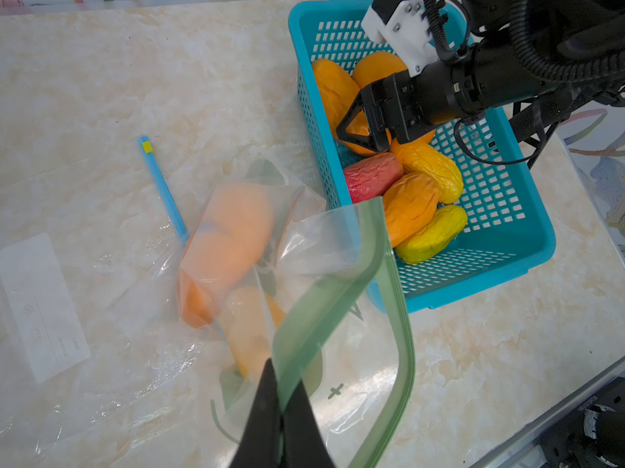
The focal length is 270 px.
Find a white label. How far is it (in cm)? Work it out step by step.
Location: (39, 304)
Edges: (20, 242), (63, 370)
Size in pixels = sqrt((63 - 20)^2 + (370 - 242)^2) = 135 px
Real size: about 13.6 cm
Depth = focal length * real size / size in pixels = 270 * 13.6 / 135 = 27.2 cm
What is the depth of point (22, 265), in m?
0.287
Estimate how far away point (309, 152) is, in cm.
39.2
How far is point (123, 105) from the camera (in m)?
0.347
